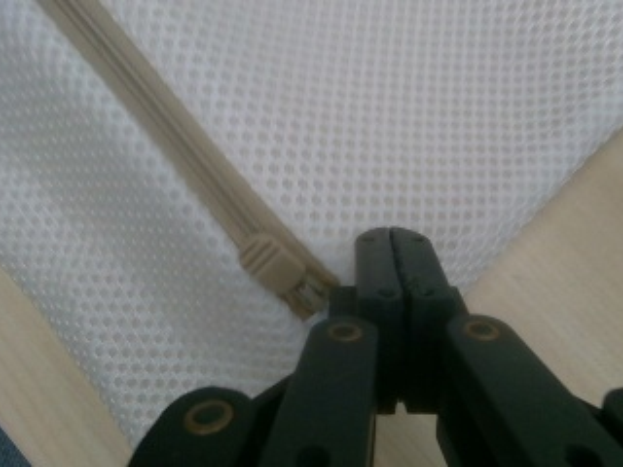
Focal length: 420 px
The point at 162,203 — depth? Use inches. 4.0 inches
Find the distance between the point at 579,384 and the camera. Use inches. 5.0 inches
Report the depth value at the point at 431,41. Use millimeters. 131 millimeters
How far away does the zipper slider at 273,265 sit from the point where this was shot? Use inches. 3.9 inches
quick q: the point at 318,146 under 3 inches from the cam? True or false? false
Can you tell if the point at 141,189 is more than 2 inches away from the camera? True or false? true
